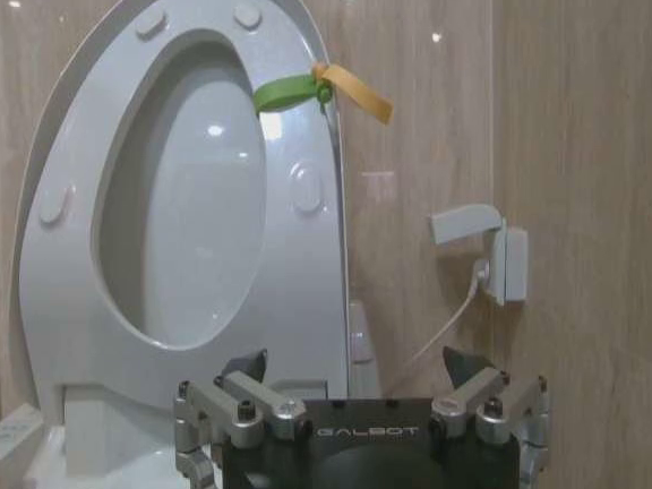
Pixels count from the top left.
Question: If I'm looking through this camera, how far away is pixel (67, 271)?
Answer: 16.9 inches.

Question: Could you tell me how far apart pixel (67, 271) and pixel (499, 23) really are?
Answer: 31.6 inches.

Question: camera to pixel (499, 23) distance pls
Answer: 28.7 inches.

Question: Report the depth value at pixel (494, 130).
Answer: 28.9 inches.

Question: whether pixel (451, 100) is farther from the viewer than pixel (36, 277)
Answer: Yes.

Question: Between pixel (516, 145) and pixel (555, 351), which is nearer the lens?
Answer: Pixel (555, 351).

